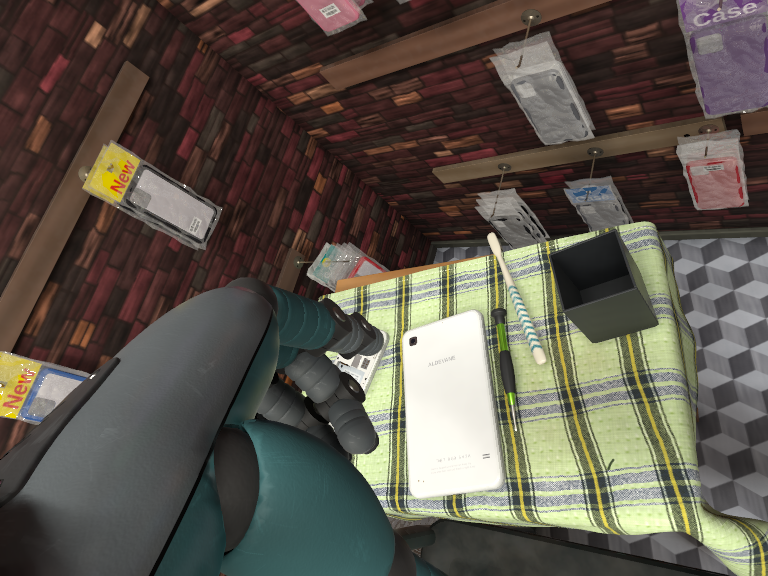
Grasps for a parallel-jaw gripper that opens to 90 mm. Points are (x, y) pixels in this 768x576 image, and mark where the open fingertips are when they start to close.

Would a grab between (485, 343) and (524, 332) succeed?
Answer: No

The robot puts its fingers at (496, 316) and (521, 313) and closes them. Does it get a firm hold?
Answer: No

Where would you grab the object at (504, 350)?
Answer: [[495, 361], [521, 358]]

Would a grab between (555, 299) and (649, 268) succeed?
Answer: Yes

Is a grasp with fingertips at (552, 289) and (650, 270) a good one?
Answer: Yes

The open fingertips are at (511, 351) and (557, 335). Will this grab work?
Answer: No

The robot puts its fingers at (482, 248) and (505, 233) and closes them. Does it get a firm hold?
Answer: No

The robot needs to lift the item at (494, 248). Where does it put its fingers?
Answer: [[502, 300], [529, 286]]

